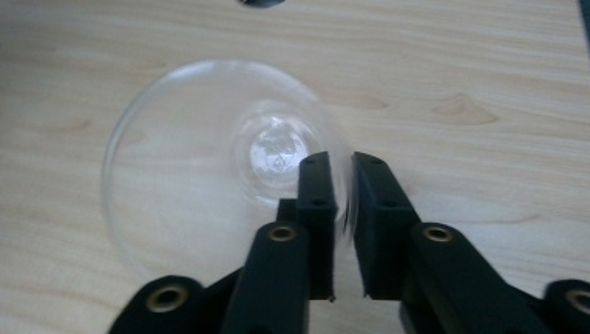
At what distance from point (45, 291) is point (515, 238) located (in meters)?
0.236

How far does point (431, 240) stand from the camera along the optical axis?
0.226 ft

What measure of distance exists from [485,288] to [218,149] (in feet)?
0.478

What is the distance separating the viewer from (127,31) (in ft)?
0.910

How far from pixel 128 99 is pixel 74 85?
48mm

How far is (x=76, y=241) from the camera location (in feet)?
0.602

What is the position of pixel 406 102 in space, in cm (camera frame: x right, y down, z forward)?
(7.2, -4.1, 21.4)

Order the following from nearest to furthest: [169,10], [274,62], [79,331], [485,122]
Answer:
1. [79,331]
2. [485,122]
3. [274,62]
4. [169,10]

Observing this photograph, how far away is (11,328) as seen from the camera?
0.536ft

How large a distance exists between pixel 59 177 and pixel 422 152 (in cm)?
21.8

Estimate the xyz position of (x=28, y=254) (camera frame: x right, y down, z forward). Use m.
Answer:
(-0.141, 0.046, 0.182)

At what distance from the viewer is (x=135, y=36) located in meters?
0.273

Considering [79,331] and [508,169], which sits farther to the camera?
[508,169]

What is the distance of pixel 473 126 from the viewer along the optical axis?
0.200 m

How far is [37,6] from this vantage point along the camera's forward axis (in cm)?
30.6

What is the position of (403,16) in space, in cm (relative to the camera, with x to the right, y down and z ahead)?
(8.6, -11.8, 25.9)

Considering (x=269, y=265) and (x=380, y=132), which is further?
(x=380, y=132)

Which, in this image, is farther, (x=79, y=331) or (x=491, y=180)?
(x=491, y=180)

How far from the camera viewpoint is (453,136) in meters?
0.198

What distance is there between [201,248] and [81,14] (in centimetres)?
25.4

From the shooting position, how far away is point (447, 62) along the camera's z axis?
0.229 m

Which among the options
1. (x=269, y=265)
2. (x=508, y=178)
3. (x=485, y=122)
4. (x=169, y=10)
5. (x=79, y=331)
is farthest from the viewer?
(x=169, y=10)

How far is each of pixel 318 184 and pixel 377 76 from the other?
0.532 ft
